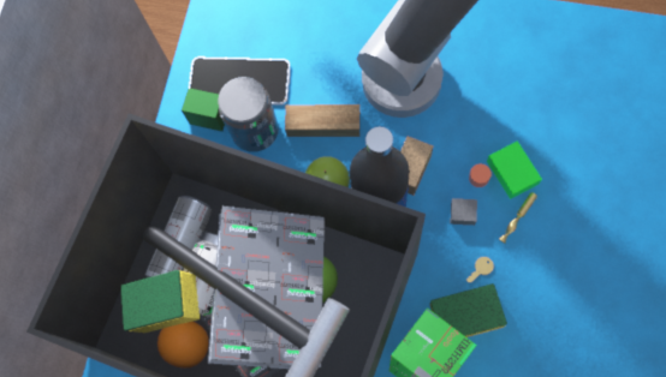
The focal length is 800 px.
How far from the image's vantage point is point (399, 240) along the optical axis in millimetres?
1100

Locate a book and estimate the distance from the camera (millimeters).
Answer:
(273, 274), 990 millimeters

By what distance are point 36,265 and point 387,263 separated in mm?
635

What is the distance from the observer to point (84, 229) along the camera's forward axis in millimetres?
989

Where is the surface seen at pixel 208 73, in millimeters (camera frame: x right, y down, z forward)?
(-198, -182, 1264)

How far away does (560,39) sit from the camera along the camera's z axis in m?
1.256

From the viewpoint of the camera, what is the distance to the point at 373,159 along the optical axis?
92.8 centimetres

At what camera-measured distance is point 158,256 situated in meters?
1.133

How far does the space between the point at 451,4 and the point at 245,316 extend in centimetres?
43.5

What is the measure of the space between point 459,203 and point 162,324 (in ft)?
1.506

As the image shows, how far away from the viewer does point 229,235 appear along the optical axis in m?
0.995

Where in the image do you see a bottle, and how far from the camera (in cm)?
[381,168], 95.2 cm

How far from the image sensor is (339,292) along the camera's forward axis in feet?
3.784

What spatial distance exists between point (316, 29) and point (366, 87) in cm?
14.6

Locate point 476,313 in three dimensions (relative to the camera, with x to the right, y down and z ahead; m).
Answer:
(0.199, 0.174, 1.109)

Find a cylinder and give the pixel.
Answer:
(480, 175)

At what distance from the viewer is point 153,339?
3.765ft
